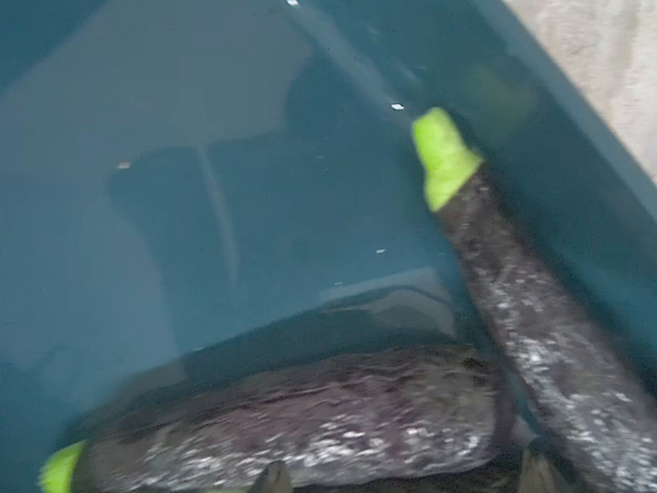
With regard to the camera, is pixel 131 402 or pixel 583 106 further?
pixel 131 402

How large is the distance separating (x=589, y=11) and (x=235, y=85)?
16.1 centimetres

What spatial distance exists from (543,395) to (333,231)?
0.325ft

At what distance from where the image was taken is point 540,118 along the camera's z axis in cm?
13.0

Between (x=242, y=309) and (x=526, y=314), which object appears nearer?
(x=526, y=314)

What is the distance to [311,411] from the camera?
170 mm

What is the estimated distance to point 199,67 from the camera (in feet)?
0.634

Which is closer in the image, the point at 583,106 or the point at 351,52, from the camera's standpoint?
the point at 583,106

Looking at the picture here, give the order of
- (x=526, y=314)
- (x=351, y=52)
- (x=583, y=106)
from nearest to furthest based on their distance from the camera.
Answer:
(x=583, y=106)
(x=526, y=314)
(x=351, y=52)

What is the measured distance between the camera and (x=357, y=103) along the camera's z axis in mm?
191

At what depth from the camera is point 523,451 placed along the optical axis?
0.611 feet

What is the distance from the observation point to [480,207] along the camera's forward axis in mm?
162

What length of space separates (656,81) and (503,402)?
0.514 feet

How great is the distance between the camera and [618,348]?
0.163 metres

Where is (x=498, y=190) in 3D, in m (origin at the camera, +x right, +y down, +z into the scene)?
(0.064, -0.019, 0.168)

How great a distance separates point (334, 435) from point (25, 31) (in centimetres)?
18.1

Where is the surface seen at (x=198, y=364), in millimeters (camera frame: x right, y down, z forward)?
(-48, 42, 198)

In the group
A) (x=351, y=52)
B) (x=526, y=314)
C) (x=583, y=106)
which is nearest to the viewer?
(x=583, y=106)

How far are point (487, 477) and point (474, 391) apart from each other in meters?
0.037

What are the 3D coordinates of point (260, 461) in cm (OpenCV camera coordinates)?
(-2.1, 6.8, 17.3)

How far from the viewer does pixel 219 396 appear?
0.185 meters

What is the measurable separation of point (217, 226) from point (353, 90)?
7.4 centimetres

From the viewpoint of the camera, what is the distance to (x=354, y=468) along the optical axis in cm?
16.7
